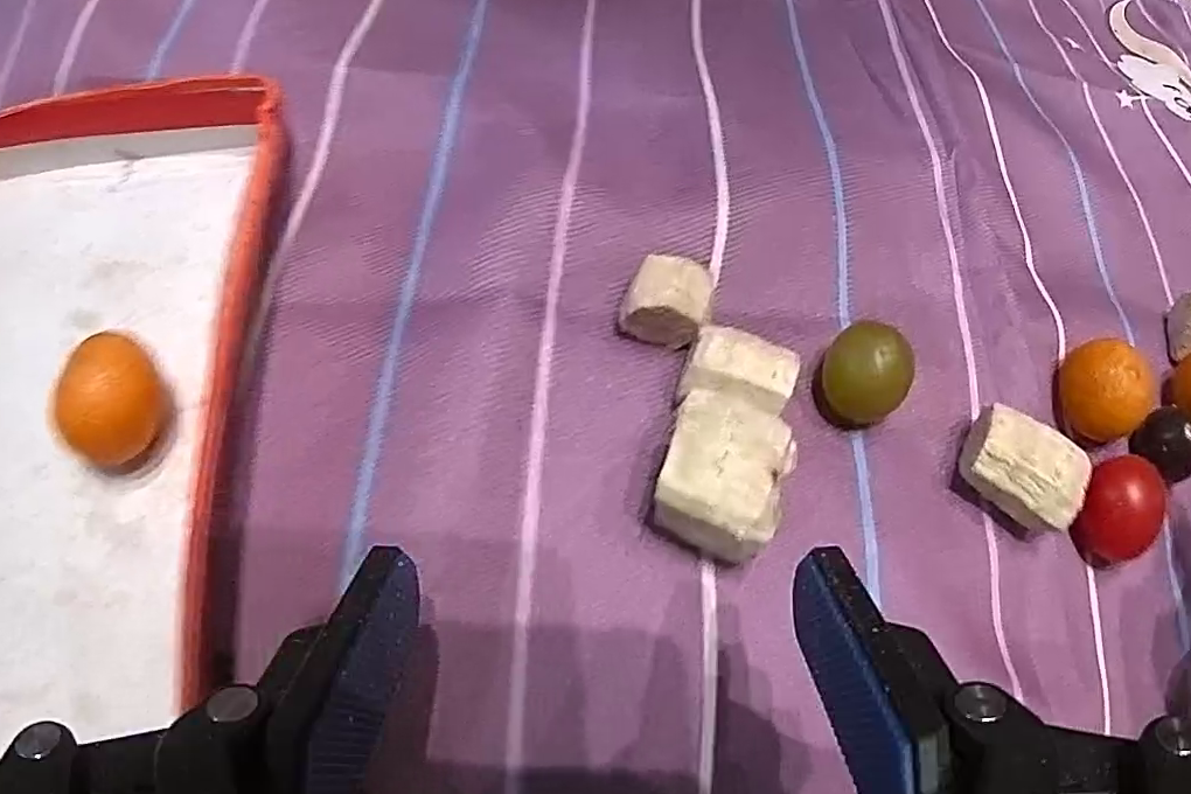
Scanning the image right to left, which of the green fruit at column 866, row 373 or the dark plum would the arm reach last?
The green fruit.
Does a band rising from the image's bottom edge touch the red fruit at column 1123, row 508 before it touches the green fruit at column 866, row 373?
Yes.
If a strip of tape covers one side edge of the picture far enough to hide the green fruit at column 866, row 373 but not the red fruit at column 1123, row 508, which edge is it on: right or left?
Left.
